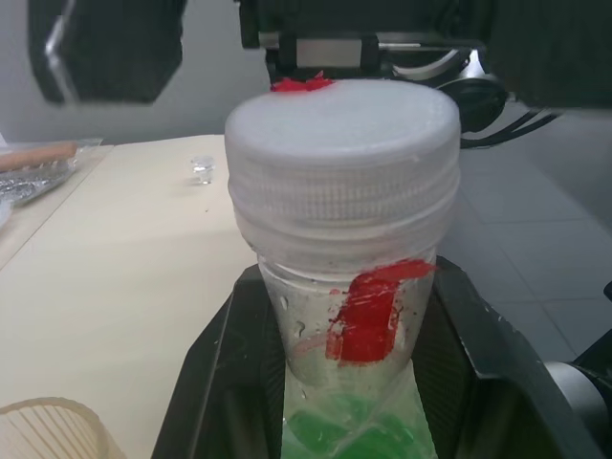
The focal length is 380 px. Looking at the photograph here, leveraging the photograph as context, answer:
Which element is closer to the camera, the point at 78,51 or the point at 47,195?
the point at 78,51

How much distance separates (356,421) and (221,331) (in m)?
0.037

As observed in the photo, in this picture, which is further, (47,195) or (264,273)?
(47,195)

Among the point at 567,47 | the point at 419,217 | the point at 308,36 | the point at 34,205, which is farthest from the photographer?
the point at 34,205

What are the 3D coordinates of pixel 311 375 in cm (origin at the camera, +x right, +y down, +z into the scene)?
(0.1, 2.8, 7.1)

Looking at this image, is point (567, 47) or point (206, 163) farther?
point (206, 163)

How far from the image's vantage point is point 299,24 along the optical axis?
0.094 metres

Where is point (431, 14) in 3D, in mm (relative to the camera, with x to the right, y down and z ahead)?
(30, -51, 89)

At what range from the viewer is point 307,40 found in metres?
0.097

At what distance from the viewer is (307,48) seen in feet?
0.326

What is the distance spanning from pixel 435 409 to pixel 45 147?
61.6 cm

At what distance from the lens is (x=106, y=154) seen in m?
0.583

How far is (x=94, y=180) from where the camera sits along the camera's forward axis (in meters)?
0.507

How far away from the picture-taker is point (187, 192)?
17.93 inches

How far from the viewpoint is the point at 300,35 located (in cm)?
9.7

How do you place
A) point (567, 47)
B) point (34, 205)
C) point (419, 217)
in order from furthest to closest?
point (34, 205) > point (567, 47) > point (419, 217)

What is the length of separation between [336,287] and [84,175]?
56.0 centimetres

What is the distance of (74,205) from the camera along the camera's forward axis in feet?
1.474

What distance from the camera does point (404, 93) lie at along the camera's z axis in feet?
0.217

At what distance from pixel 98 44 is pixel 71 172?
1.696 ft

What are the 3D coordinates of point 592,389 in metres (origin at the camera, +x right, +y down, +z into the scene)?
(0.219, 0.123, 0.285)

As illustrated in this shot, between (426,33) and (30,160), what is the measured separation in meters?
0.579
